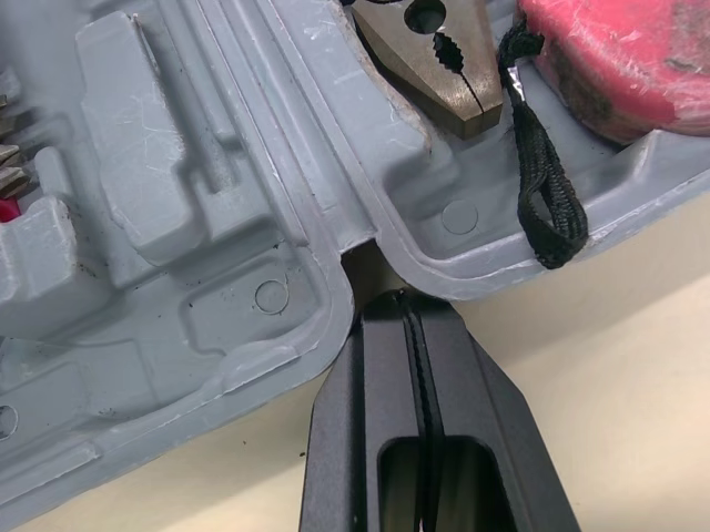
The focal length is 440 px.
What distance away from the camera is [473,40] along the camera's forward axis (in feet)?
0.309

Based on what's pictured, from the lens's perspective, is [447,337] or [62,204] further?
[62,204]

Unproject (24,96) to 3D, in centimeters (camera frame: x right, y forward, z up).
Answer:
(-9.9, 12.9, 5.1)

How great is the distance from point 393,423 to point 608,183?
0.199 ft

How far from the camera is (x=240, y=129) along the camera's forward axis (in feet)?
0.313

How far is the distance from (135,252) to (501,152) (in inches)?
3.62

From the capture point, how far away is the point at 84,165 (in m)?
0.118

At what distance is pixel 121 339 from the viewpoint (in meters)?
0.108

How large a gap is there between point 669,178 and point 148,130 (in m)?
0.110

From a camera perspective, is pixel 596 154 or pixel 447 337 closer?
pixel 447 337

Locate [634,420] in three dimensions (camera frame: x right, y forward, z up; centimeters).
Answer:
(6.8, 10.5, -3.8)

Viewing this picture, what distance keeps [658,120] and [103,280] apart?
12.5cm

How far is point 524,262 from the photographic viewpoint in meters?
0.078

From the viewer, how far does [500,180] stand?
9.9 cm

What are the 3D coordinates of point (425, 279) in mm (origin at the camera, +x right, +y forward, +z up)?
(13, 80, -2)

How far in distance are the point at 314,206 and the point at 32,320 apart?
0.077 m

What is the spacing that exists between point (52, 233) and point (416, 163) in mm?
86

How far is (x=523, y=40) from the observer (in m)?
0.093

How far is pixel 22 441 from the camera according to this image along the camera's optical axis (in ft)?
0.348

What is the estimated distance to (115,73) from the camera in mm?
109

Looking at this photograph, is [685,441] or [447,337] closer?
[447,337]
